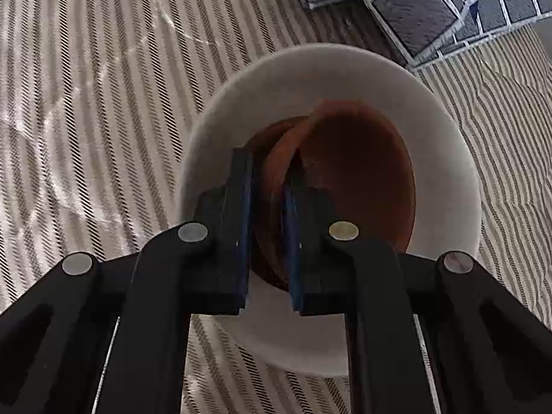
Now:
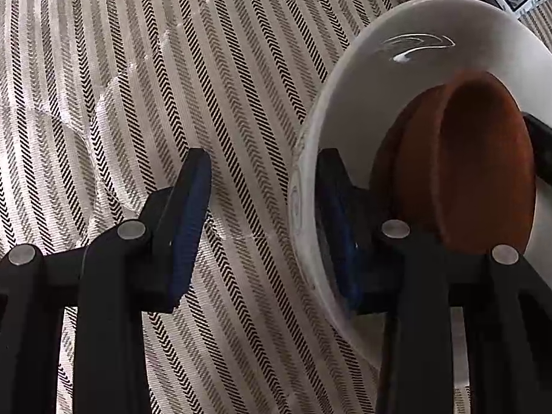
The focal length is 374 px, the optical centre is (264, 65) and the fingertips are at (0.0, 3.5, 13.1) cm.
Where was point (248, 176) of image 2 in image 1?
[161, 187]
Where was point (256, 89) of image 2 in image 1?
[173, 116]
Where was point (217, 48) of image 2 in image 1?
[146, 81]
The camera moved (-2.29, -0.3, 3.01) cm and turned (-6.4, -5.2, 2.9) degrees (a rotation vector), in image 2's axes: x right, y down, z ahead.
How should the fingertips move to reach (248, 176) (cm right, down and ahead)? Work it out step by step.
Same point in image 1: (161, 187)
Lens distortion: too large to triangulate
Estimated depth ≈ 13.5 cm
Right of the camera ≈ -0.6 cm
Down from the camera ≈ 4.2 cm
From the fingertips = (right, down, depth) - fingertips = (-0.6, 4.2, 13.5) - (0.0, 3.5, 13.1) = (-0.6, 0.7, 0.4) cm
Is that point where the fingertips would close? yes
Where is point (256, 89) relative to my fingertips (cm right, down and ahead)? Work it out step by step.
Same point in image 1: (173, 116)
Lens distortion: small
Corrected for the turn = (173, 116) rotated by (6.4, 5.2, -2.9) degrees = (211, 77)
Disparity in x = 211 - 256 = -45 px
Pixels from centre = 211 - 264 = -53 px
Depth = (focal length × move right - pixels from centre × move ahead) / disparity = (374 × (-2.29) - (-53) × 3.01) / (-45) = (-856.46 - (-159.53)) / (-45) = -696.93 / (-45) = 15.5 cm
Right of the camera = (x - centre x) × depth / focal length = (256 - 264) × 15.5 / 374 = -0.3 cm
Down from the camera = (y - centre y) × depth / focal length = (89 - 65) × 15.5 / 374 = 1.0 cm
From the fingertips = (right, down, depth) - fingertips = (-0.3, 1.0, 15.5) - (0.0, 3.5, 13.1) = (-0.3, -2.5, 2.4) cm
Is that point where the fingertips would close? no
